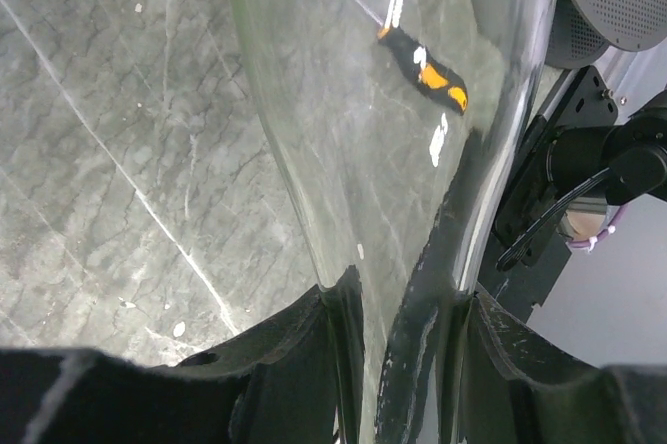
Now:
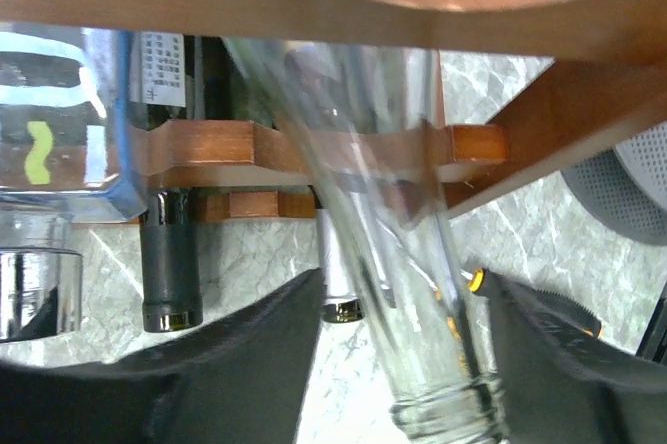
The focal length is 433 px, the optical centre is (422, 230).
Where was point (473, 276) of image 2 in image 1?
[383, 26]
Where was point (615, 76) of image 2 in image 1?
out of view
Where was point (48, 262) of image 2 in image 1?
out of view
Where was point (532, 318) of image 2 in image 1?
on the gripper
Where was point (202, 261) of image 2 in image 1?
out of view
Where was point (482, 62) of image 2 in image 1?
out of view
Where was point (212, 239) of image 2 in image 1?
out of view
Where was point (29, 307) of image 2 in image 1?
out of view
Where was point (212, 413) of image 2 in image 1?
on the gripper
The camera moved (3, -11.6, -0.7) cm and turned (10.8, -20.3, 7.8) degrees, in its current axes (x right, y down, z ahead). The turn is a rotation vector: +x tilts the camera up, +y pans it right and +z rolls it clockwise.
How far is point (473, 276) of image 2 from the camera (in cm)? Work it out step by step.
In image 1: (383, 26)
Lens distortion: small
Corrected for the turn = (383, 26) rotated by (-10.8, 20.3, -7.8) degrees = (515, 112)
Shift in y = 112 − 276 = -164 px
Pixels from centre = 112 − 230 = -118 px
Depth = (focal length × move down − pixels from centre × move ahead) / shift = (433 × (-11.6) − (-118) × (-0.7)) / (-164) = (-5022.8 − 82.6) / (-164) = -5105.4 / (-164) = 31.1 cm
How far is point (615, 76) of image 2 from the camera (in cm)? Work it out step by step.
In image 1: out of view, so can't triangulate
Depth by eye ≈ 11.0 cm
